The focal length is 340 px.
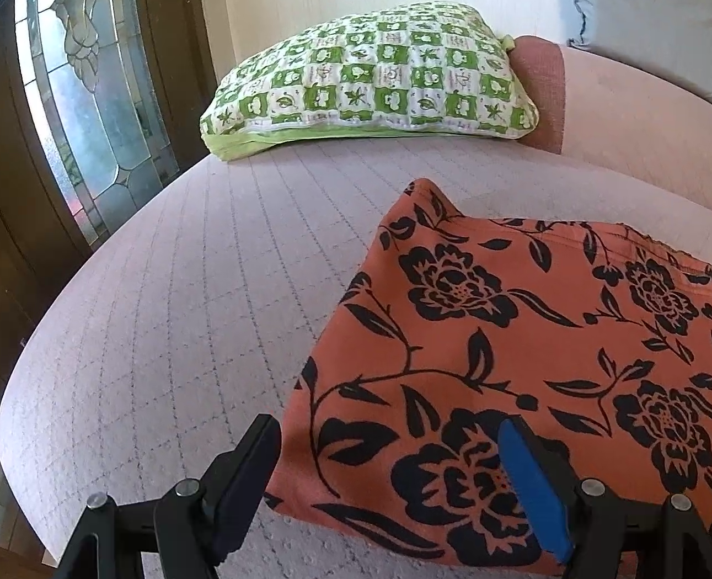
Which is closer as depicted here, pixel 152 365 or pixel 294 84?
pixel 152 365

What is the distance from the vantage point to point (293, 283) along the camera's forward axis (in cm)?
25.2

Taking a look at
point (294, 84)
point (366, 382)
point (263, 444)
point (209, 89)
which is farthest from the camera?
point (209, 89)

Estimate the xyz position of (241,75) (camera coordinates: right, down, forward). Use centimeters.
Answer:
(-17.6, -32.2, 41.4)

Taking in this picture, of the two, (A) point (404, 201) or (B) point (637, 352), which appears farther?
(A) point (404, 201)

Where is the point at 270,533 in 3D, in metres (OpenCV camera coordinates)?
(-0.042, 0.109, 0.122)

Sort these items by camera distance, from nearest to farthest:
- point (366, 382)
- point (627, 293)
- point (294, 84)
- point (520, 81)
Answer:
point (366, 382), point (627, 293), point (294, 84), point (520, 81)

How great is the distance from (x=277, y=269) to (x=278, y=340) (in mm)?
74

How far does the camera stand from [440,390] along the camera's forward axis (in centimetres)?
13.2

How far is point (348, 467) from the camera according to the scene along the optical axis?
10.7 centimetres

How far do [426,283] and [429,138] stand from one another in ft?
1.134

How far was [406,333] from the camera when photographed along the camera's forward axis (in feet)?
0.517

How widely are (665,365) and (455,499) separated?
0.166 m

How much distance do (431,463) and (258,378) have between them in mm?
122

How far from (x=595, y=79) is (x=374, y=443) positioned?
0.650 m

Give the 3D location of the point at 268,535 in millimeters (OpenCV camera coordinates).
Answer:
(-44, 110, 122)

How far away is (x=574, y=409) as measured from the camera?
0.127 metres

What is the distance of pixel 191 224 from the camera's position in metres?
0.348

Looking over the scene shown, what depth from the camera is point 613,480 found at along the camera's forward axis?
0.095m

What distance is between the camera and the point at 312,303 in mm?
235

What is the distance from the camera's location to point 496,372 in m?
0.146

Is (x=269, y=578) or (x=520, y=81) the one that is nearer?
(x=269, y=578)

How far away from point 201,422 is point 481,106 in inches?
18.27
